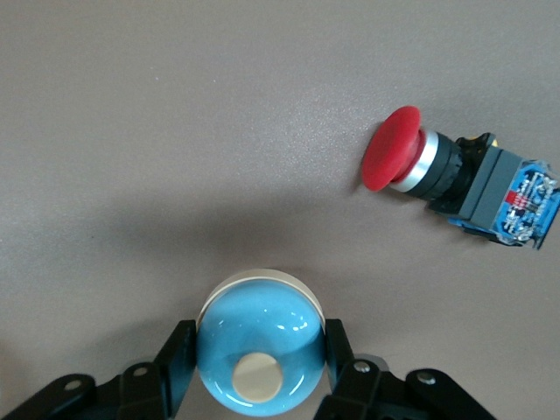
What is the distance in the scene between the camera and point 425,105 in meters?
0.163

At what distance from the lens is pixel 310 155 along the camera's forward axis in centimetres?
16.3

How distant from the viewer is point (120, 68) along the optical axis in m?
0.157

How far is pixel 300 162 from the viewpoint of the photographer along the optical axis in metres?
0.163

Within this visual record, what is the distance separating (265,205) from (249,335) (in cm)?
6.1

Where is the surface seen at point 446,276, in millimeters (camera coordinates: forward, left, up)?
(170, -83, -33)

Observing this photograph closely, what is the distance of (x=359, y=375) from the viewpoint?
0.356 ft

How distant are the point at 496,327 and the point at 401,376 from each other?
5.5cm

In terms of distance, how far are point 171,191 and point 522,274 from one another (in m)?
0.181

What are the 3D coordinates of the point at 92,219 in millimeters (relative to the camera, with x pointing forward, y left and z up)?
(162, 91, -4)

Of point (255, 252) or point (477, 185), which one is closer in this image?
point (477, 185)

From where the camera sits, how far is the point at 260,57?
0.158 meters

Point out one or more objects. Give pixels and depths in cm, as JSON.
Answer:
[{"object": "red pushbutton", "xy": [454, 174], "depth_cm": 14.0}, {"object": "held bell", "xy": [256, 350], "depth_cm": 13.0}]

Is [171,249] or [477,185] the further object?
[171,249]

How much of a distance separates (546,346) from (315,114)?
17.0 centimetres

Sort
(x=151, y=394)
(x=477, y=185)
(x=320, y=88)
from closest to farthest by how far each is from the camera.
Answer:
(x=151, y=394)
(x=477, y=185)
(x=320, y=88)

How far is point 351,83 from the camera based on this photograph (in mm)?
161

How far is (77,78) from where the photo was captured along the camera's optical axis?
15.6 centimetres
